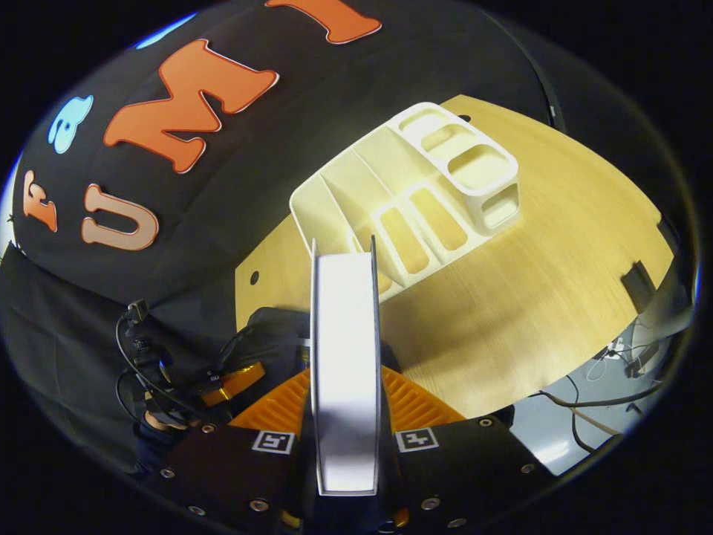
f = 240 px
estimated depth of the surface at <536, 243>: 29.9 centimetres
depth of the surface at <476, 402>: 27.0 centimetres
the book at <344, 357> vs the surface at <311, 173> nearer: the book at <344, 357>
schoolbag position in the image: no schoolbag in this image
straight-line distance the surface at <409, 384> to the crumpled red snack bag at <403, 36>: crumpled red snack bag not visible
